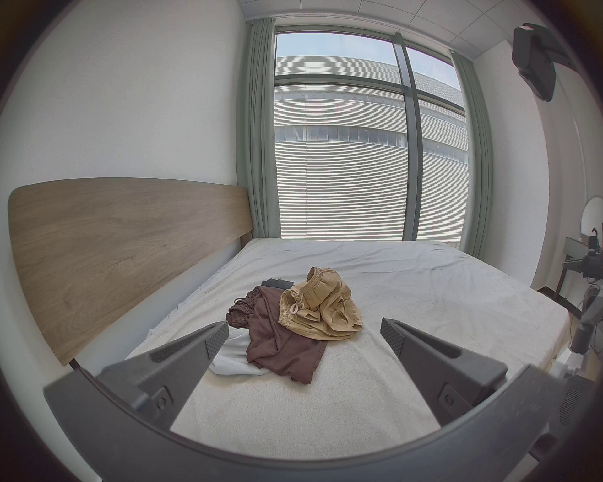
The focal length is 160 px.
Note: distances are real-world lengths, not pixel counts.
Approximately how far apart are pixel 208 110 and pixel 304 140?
36.01 inches

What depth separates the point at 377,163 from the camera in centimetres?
144.7

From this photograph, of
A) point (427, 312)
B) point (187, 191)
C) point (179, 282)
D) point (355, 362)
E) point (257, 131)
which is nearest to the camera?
point (355, 362)

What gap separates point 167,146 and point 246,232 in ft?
2.882

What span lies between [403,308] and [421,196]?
1389 mm

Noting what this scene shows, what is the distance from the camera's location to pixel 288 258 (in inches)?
40.37

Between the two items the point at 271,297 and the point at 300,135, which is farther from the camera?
the point at 300,135

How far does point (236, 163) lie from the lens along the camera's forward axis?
4.366ft

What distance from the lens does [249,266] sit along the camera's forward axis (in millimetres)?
883

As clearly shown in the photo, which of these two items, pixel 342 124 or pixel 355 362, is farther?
pixel 342 124

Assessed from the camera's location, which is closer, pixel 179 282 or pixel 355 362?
pixel 355 362

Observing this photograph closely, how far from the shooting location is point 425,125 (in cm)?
122.1

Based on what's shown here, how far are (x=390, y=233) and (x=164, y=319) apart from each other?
1.901 meters

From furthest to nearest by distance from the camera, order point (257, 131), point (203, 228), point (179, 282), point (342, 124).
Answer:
point (342, 124)
point (257, 131)
point (203, 228)
point (179, 282)

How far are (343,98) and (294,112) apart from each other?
0.520 m

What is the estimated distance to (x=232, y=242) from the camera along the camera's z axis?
115.4 cm

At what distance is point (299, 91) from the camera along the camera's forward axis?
4.252ft

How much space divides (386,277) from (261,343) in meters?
0.686

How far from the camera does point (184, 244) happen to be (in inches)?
24.46

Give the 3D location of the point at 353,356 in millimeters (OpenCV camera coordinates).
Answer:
(139, 308, 366)

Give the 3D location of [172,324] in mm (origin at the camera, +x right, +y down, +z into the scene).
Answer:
(-423, 274, 411)

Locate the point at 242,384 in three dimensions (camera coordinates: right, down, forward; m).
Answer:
(-0.134, 0.325, 0.280)

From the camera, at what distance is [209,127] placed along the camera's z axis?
2.731ft
